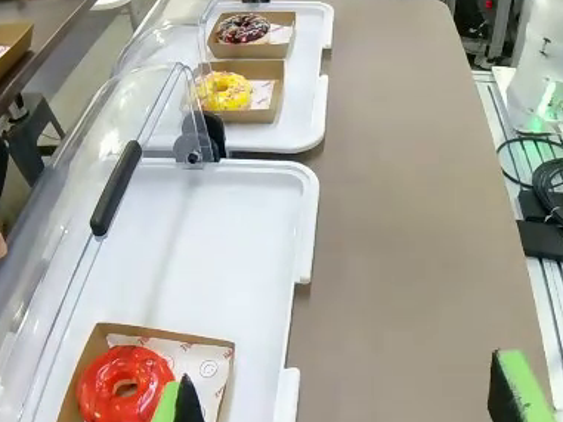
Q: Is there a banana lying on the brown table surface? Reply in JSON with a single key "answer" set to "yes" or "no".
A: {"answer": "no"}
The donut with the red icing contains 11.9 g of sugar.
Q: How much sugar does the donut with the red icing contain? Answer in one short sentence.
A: The donut with the red icing contains 11.9 g of sugar.
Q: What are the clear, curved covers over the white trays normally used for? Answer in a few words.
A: Keeping food covered and protected
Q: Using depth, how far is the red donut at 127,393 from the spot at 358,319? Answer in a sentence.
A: Measured point to point, the red donut at 127,393 and the spot at 358,319 are 9.6 inches apart.
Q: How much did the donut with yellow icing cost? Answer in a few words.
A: Can't tell from the photo
